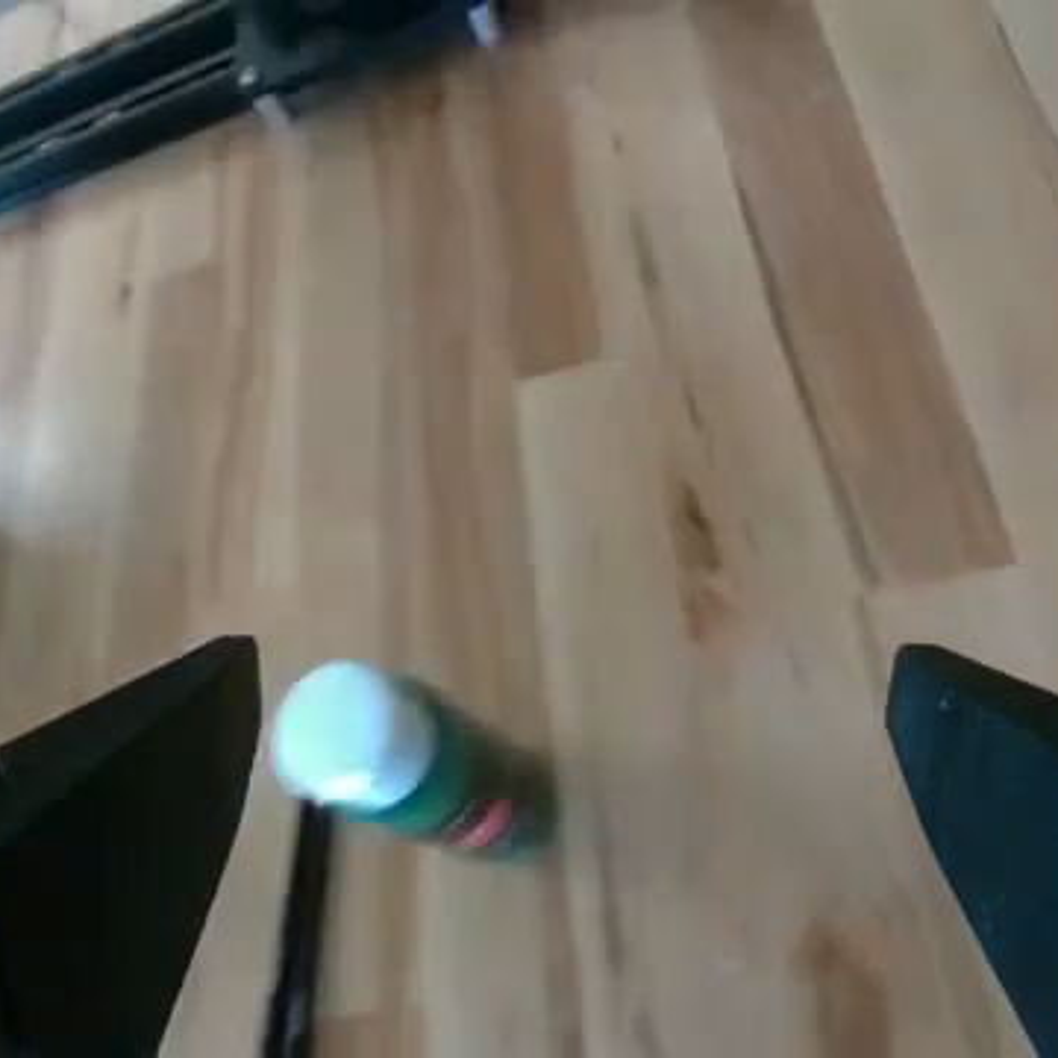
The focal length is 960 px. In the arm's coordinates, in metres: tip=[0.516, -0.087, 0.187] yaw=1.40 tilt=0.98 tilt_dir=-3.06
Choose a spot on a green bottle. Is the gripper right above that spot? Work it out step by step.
Green bottle: at (404, 768)
Where the gripper would land: (765, 950)
Gap right in the picture ≈ -0.056 m
Gap up in the picture ≈ 0.023 m
Picture right, in the arm's axes = (cos(yaw), sin(yaw)) = (cos(1.40), sin(1.40)) = (0.170, 0.985)
Picture up, in the arm's axes = (-sin(yaw), cos(yaw)) = (-0.985, 0.170)
Move = gap right × picture right + gap up × picture up = -0.056 × (0.170, 0.985) + 0.023 × (-0.985, 0.170) = (-0.032, -0.051) m
Goal = tip + move = (0.516, -0.087) + (-0.032, -0.051) = (0.484, -0.138) m
Distance to move = √((-0.032)² + (-0.051)²) = 0.060 m
Lined up (within 0.02 m)? 0.060 ≥ 0.02, so no
